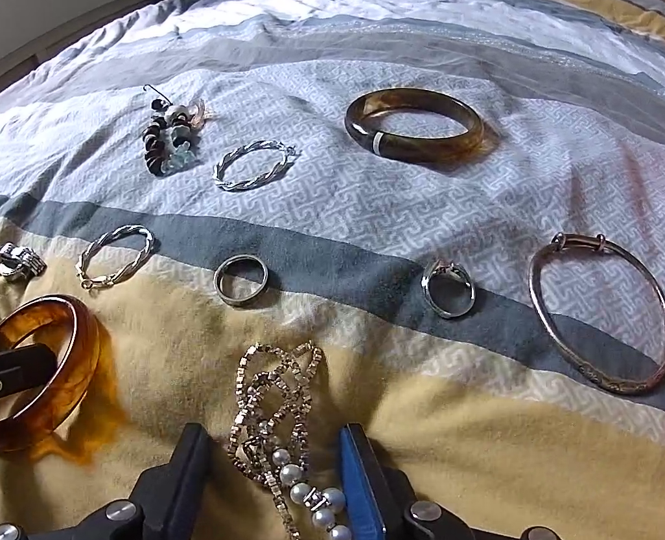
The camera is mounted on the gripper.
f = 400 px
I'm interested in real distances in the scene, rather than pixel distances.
distance from point (93, 472) to point (249, 489) is roughly 0.052 m
The image puts point (402, 359) at a depth of 0.114 m.
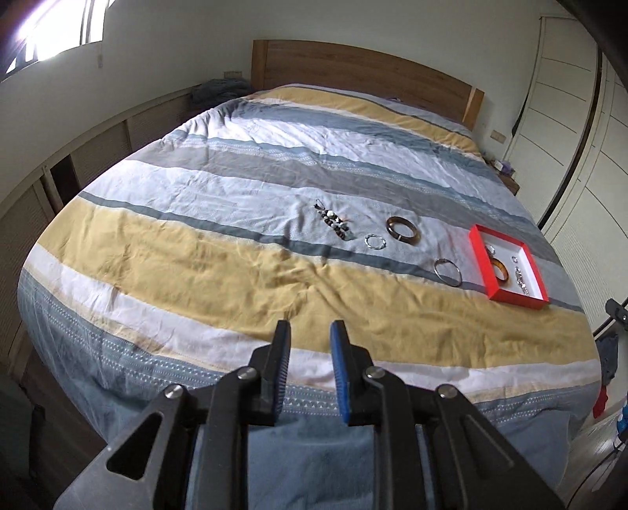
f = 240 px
distance from point (324, 155) to point (282, 355) is roughly 0.720 m
The image puts point (182, 217) at a depth of 0.417 m.
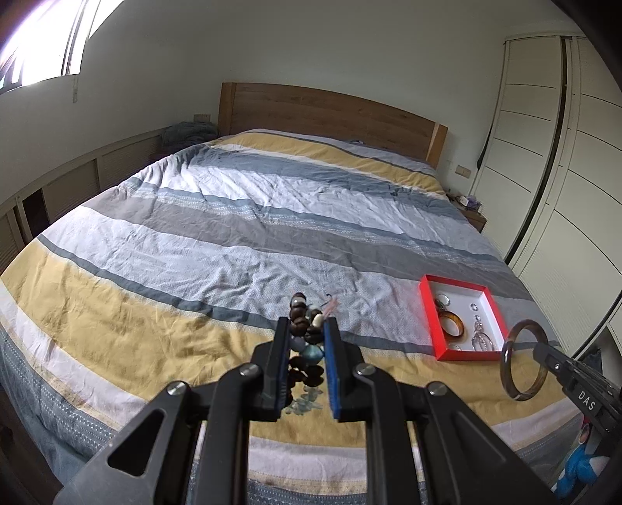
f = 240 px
distance from point (350, 417) to point (404, 207) is roughly 1.050 m
The image puts point (148, 215) at a depth of 0.553 m.
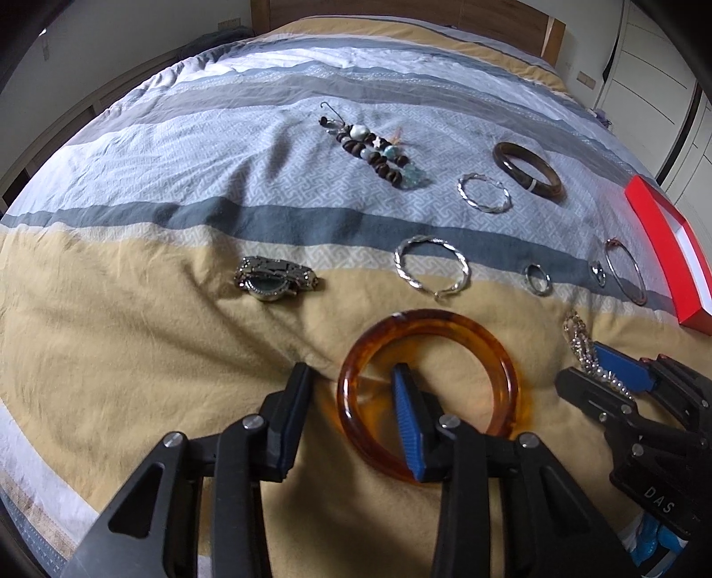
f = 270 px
distance from point (394, 249) to point (535, 397) is roughly 0.102 m
The image puts point (536, 134) at a depth of 0.256 m.
